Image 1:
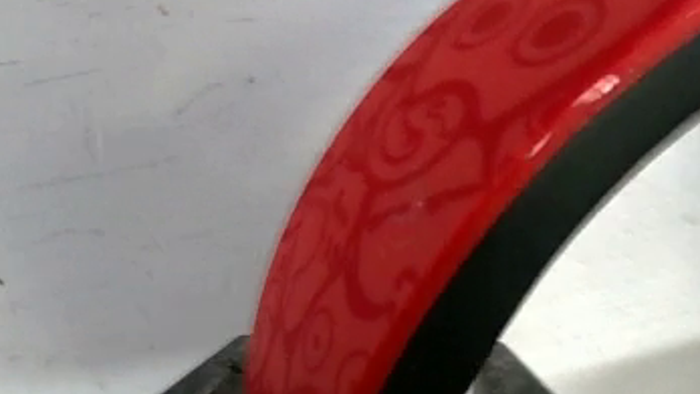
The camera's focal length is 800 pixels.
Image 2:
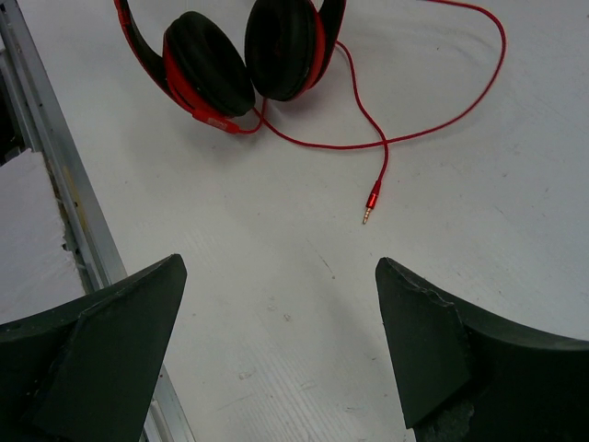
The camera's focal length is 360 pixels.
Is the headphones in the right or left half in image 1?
right
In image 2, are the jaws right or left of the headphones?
right
